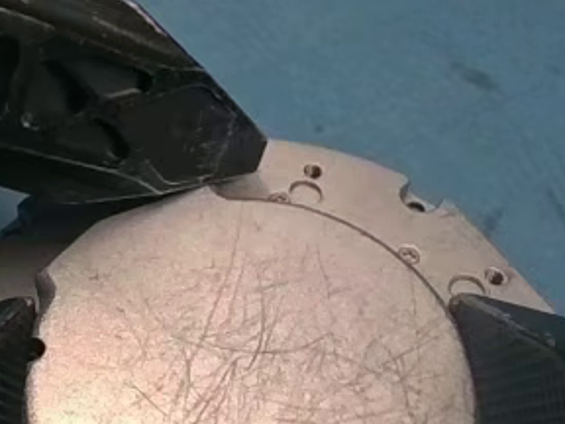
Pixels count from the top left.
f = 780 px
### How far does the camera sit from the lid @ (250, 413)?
0.090 m

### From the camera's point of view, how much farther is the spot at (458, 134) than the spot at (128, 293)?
0.104 m

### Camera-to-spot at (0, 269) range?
0.104 m

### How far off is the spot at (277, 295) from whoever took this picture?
0.101 m

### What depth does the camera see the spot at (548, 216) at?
0.190 m

